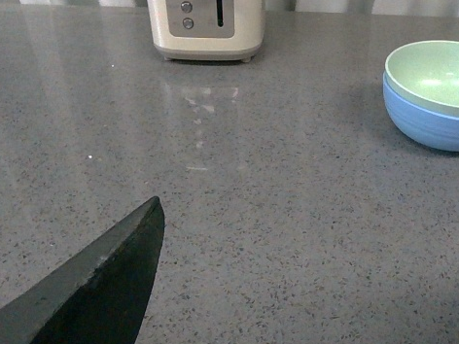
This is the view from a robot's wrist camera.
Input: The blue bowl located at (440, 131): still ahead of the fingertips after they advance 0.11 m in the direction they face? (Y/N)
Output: Y.
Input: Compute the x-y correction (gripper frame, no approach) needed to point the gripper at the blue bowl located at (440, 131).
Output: Right: 0.126 m, then down: 0.101 m.
